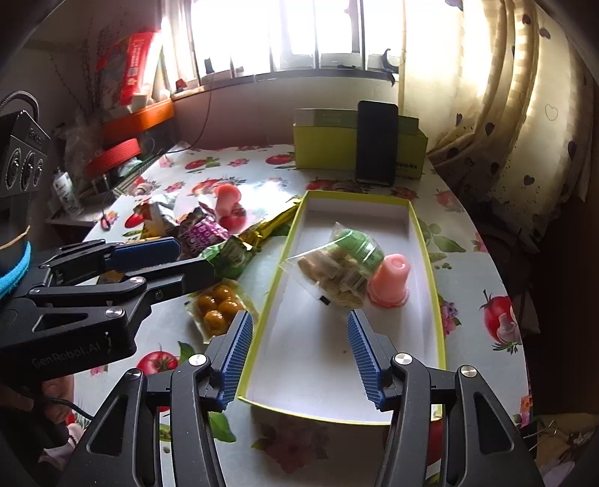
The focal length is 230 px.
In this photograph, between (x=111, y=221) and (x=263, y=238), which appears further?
(x=111, y=221)

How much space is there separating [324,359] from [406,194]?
328 millimetres

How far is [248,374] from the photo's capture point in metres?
0.158

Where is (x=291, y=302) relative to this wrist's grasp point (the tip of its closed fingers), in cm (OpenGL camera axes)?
(-0.9, -1.2, -10.1)

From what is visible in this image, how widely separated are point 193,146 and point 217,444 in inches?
35.66

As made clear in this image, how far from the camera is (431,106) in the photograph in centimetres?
40.6

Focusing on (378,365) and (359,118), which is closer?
(378,365)

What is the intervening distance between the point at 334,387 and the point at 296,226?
0.187 meters

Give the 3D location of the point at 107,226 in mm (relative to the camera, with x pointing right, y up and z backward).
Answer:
(-426, 62, -377)

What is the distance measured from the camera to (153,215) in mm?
295

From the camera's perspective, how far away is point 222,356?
7.7 centimetres

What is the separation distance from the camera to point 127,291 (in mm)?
78

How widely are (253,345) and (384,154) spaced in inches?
14.78

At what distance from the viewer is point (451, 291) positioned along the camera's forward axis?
22.3cm

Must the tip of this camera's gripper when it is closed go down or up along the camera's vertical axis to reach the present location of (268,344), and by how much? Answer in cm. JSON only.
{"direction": "down", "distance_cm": 4.5}

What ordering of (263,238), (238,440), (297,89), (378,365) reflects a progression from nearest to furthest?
(378,365), (238,440), (263,238), (297,89)

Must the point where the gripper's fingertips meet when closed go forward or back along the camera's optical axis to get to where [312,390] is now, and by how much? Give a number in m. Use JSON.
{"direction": "forward", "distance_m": 0.037}

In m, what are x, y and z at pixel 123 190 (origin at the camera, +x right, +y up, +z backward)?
(-0.466, 0.170, -0.463)

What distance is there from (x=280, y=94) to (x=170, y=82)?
46.5 centimetres

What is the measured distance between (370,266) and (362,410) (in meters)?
0.125

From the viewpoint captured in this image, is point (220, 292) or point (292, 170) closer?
point (220, 292)

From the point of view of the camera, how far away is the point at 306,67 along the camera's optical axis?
0.533 m

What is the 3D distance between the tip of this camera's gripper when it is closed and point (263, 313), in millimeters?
69

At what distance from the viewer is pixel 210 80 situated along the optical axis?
58.6 cm

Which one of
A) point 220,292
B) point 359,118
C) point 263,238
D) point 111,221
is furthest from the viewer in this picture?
point 111,221

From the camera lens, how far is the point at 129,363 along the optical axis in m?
0.181

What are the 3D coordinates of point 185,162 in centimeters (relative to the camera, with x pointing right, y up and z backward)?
(-33.9, 27.6, -58.6)
